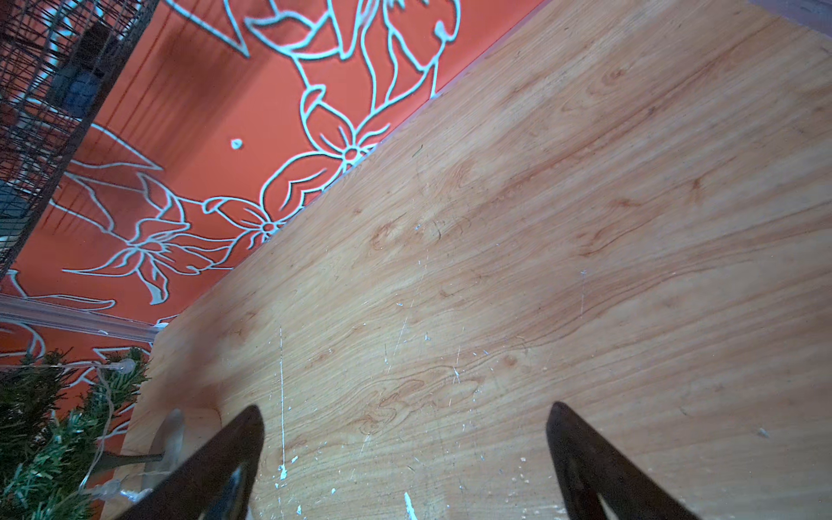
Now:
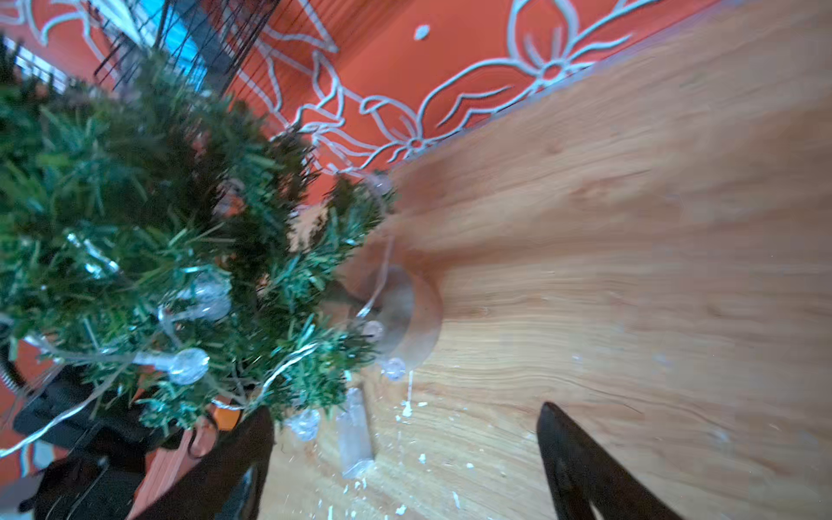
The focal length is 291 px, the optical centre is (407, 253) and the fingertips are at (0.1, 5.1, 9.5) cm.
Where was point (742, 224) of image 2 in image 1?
[448, 234]
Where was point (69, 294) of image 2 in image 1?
out of view
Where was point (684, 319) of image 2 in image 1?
[432, 306]
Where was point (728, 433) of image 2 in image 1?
[458, 369]
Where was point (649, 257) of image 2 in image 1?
[413, 271]
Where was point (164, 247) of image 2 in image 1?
out of view
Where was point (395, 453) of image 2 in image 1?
out of view
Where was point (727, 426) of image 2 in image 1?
[458, 365]
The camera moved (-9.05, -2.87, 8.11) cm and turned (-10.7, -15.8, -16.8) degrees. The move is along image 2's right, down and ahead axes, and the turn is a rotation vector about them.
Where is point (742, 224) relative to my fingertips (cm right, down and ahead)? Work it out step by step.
In image 1: (448, 234)
Lens distortion: small
Without the rotation = (448, 234) rotated by (10.7, 15.8, 16.8) degrees = (550, 202)
Parallax in x = 550 − 742 = -192 px
Pixels from centre = 550 − 407 = 143 px
Depth = (focal length × move right − pixels from centre × move ahead) / parallax = (291 × (-9.05) − 143 × 8.11) / (-192) = (-2633.55 − 1159.73) / (-192) = -3793.28 / (-192) = 19.8 cm
Right of the camera ≈ 22.9 cm
Down from the camera ≈ -1.8 cm
From the fingertips = (right, down, depth) − fingertips = (22.9, -1.8, 19.8) − (0.1, 5.1, 9.5) = (22.8, -6.9, 10.3) cm
Between the fingers? no
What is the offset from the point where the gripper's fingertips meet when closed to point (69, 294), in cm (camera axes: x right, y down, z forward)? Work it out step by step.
In image 1: out of view, so can't triangulate
Estimated depth ≈ 14.4 cm
Right of the camera = (x − centre x) × depth / focal length = (69 − 407) × 14.4 / 291 = -16.7 cm
Down from the camera = (y − centre y) × depth / focal length = (294 − 253) × 14.4 / 291 = 2.0 cm
From the fingertips = (right, down, depth) − fingertips = (-16.7, 2.0, 14.4) − (0.1, 5.1, 9.5) = (-16.8, -3.1, 4.9) cm
Between the fingers? no
